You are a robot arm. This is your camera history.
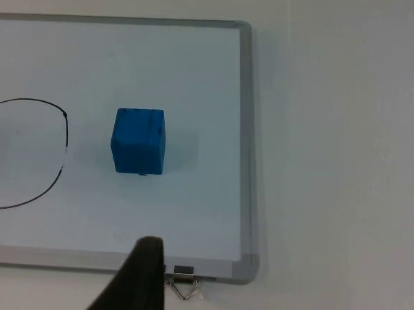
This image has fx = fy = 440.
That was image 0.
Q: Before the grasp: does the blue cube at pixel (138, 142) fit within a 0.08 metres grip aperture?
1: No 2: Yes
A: 2
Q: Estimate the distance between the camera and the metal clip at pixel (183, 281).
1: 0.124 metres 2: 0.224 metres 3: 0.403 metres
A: 3
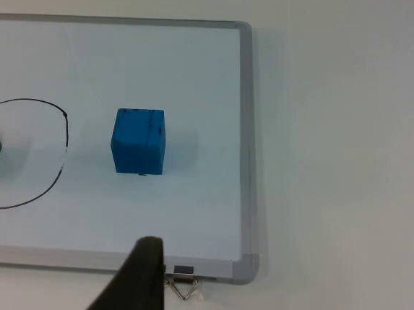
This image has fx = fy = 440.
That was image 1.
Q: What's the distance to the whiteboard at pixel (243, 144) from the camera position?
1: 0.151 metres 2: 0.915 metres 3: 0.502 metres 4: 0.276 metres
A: 3
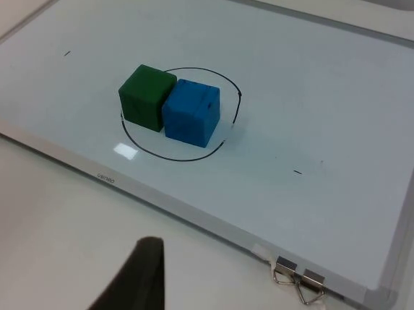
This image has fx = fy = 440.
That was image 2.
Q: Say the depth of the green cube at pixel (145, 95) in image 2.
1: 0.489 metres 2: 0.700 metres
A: 1
